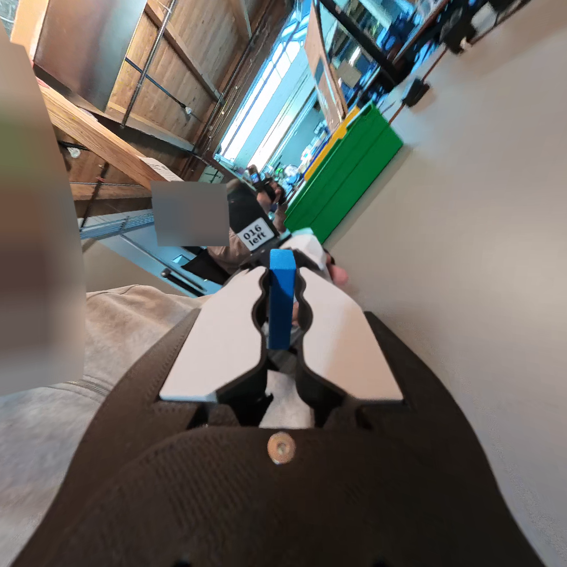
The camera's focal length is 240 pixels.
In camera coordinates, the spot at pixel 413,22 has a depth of 4.3 m.
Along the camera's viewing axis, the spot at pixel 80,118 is 1.7 m out.
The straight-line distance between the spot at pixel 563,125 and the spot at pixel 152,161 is 2.3 m.
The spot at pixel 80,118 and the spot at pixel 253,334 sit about 2.5 m from each other.
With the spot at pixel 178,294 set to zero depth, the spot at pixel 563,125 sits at -4.0 m.
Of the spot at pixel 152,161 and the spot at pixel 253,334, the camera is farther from the spot at pixel 152,161.
